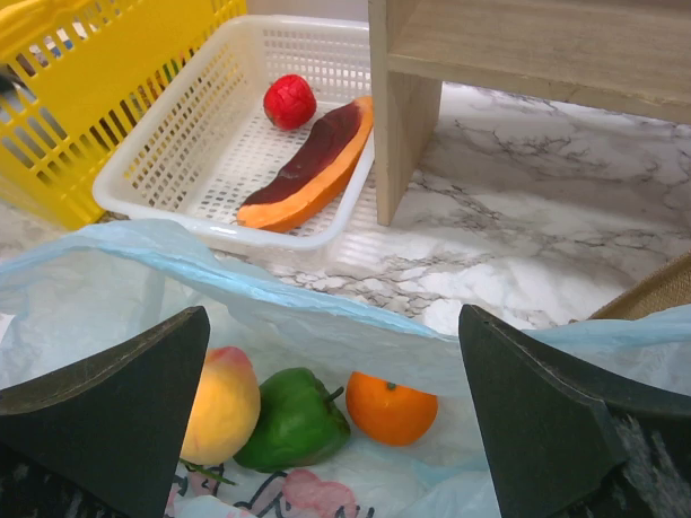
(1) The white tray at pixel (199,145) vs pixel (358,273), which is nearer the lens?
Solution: pixel (358,273)
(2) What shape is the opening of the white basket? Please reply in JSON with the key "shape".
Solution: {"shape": "rectangular"}
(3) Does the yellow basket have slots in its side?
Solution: Yes, the yellow basket has slots in its side.
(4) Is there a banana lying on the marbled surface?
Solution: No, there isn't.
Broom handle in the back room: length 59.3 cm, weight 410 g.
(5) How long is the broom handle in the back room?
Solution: 59.3 cm
